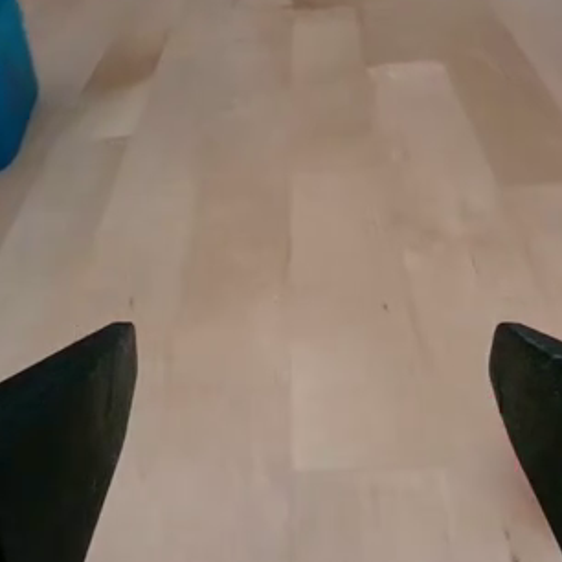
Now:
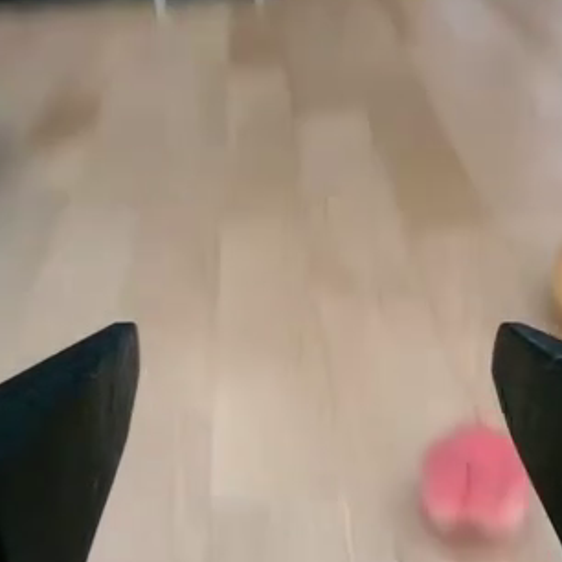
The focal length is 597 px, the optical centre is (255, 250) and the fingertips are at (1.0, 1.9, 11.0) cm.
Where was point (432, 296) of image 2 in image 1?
[534, 257]
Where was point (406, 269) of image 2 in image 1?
[502, 226]
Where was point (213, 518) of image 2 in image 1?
[295, 489]
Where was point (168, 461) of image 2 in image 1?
[242, 429]
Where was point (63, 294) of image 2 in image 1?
[124, 251]
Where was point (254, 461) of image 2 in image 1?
[337, 430]
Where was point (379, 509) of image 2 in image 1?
[477, 482]
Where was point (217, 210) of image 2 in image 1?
[284, 162]
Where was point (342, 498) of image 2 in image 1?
[437, 470]
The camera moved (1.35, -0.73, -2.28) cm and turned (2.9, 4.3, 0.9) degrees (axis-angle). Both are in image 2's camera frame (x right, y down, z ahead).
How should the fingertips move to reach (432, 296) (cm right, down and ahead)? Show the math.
In image 1: (534, 257)
Lens distortion: small
Without the rotation = (534, 257) rotated by (-2.9, -4.3, -0.9) degrees = (482, 283)
Disparity in x = 482 - 432 = 50 px
Pixels from centre = 482 - 255 = 227 px
Depth = (focal length * move right - pixels from centre * move ahead) / disparity = (597 * 1.35 - 227 * (-2.28)) / 50 = (805.95 - (-517.56)) / 50 = 1323.51 / 50 = 26.5 cm
Right of the camera = (x - centre x) * depth / focal length = (432 - 255) * 26.5 / 597 = 7.9 cm
Down from the camera = (y - centre y) * depth / focal length = (296 - 250) * 26.5 / 597 = 2.0 cm
From the fingertips = (right, down, depth) - fingertips = (7.9, 2.0, 26.5) - (1.0, 1.9, 11.0) = (6.9, 0.1, 15.5) cm
Would the fingertips close on that exact spot? no
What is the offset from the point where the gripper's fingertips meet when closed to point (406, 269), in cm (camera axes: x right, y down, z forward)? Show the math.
In image 1: (502, 226)
Lens distortion: small
Without the rotation = (502, 226) rotated by (-2.9, -4.3, -0.9) degrees = (451, 253)
Disparity in x = 451 - 406 = 45 px
Pixels from centre = 451 - 255 = 196 px
Depth = (focal length * move right - pixels from centre * move ahead) / disparity = (597 * 1.35 - 196 * (-2.28)) / 45 = (805.95 - (-446.88)) / 45 = 1252.83 / 45 = 27.8 cm
Right of the camera = (x - centre x) * depth / focal length = (406 - 255) * 27.8 / 597 = 7.0 cm
Down from the camera = (y - centre y) * depth / focal length = (269 - 250) * 27.8 / 597 = 0.9 cm
From the fingertips = (right, down, depth) - fingertips = (7.0, 0.9, 27.8) - (1.0, 1.9, 11.0) = (6.0, -1.0, 16.8) cm
Would the fingertips close on that exact spot? no
